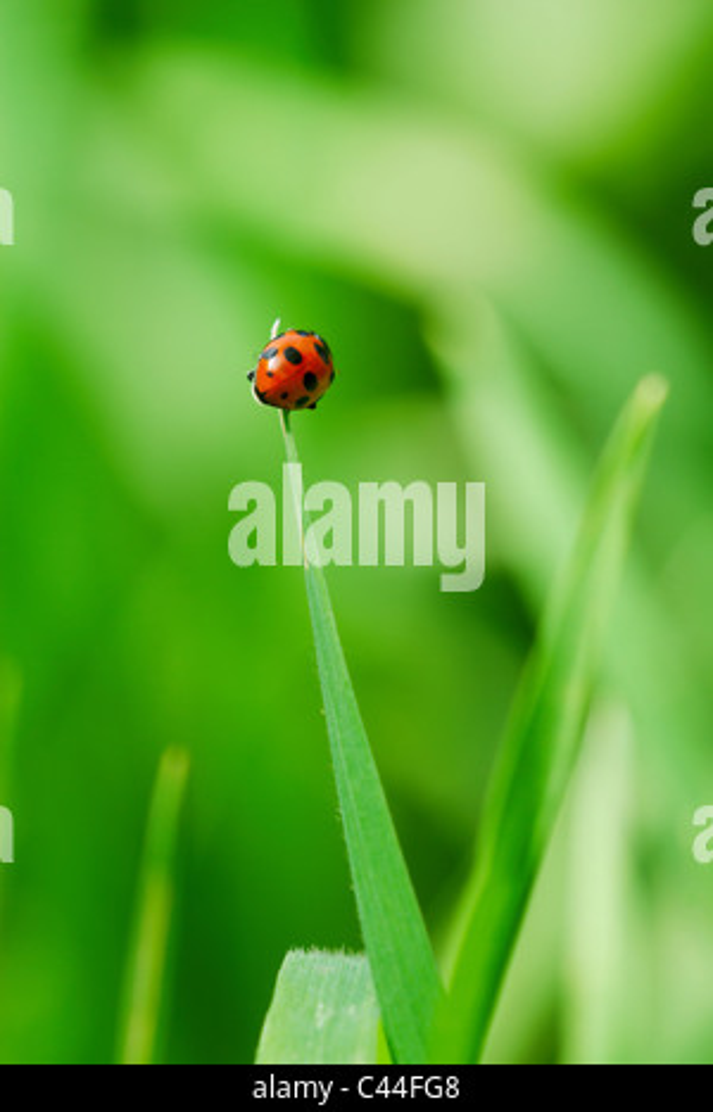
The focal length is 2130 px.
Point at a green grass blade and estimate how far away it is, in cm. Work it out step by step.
Position in the image: (545, 735)
Endpoints: (450, 1058), (650, 378)
Apparent span = √((650 − 450)² + (1058 − 378)²) = 709 px
Actual span ≈ 4.3 cm
Distance = focal length × actual span ÷ apparent span = 2130 × 4.3 ÷ 709 = 12.9 cm
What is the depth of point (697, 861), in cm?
17.5
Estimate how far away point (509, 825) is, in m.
0.13
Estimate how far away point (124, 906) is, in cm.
18.9
